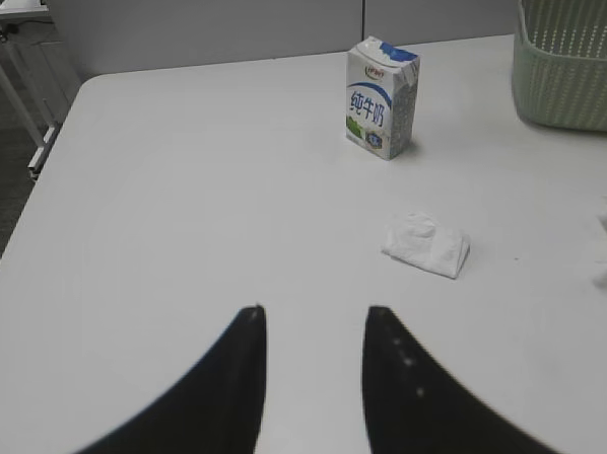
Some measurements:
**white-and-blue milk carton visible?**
Yes

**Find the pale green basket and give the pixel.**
x=578, y=60

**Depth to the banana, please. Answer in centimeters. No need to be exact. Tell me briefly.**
I can't see the banana here.

